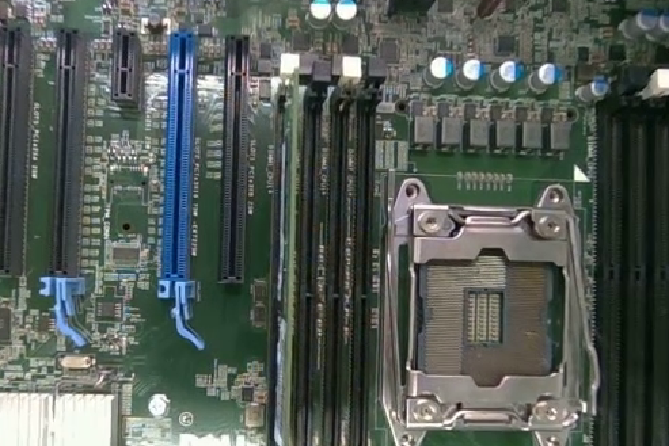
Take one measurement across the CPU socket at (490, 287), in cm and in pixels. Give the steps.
True span ~ 8.4 cm
Endpoints: (489, 429), (491, 207)
Apparent span = sqrt((491 - 489)**2 + (429 - 207)**2) = 222 px
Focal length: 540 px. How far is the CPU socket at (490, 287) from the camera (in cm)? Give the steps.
Depth = focal length * true span / apparent span = 540 * 8.4 / 222 = 20.4 cm
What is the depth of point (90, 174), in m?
0.202
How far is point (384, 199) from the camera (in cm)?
20.5
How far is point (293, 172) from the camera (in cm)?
20.0
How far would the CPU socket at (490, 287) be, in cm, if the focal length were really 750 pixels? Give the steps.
Depth = focal length * true span / apparent span = 750 * 8.4 / 222 = 28.4 cm
